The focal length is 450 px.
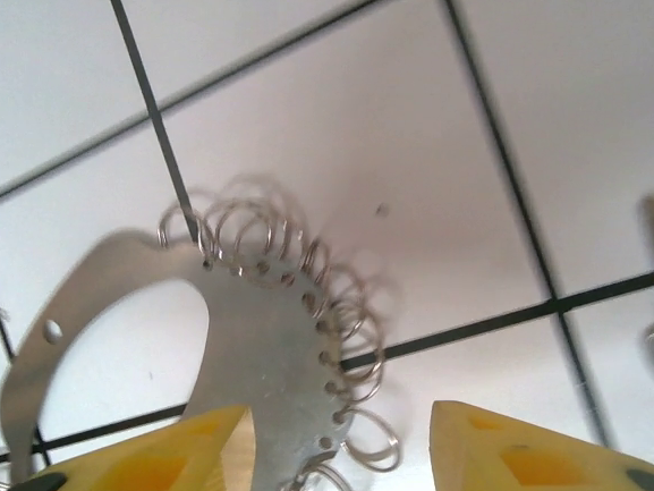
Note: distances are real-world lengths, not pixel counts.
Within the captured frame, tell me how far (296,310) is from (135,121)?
8.7cm

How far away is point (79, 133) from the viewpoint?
16.5 centimetres

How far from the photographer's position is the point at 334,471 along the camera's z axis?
0.143 m

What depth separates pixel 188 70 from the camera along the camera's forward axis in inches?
5.92

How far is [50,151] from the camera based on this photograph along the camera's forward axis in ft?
0.554

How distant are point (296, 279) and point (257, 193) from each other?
0.031m

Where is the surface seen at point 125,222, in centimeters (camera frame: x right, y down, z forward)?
(-7.2, -0.8, 16.1)

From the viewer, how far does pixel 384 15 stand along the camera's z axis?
0.431 feet

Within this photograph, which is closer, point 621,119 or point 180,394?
point 621,119

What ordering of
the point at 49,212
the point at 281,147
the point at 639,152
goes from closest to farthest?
the point at 639,152, the point at 281,147, the point at 49,212

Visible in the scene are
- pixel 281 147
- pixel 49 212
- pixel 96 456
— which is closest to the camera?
pixel 96 456

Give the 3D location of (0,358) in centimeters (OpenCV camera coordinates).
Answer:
(-13.4, 4.7, 18.2)

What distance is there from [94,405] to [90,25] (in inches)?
5.50

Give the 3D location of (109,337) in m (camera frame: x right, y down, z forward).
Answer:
(-0.081, 0.034, 0.166)

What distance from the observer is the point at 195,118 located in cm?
15.1

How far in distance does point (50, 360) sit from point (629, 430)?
20.0 cm

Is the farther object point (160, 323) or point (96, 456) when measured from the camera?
point (160, 323)

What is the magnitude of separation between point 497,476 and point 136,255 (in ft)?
0.455

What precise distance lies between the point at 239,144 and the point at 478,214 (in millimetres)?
78

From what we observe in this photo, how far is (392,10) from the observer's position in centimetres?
13.1

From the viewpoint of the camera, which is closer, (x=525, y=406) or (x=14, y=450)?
(x=525, y=406)

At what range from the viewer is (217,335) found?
0.500 feet

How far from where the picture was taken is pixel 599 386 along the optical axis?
4.72 inches
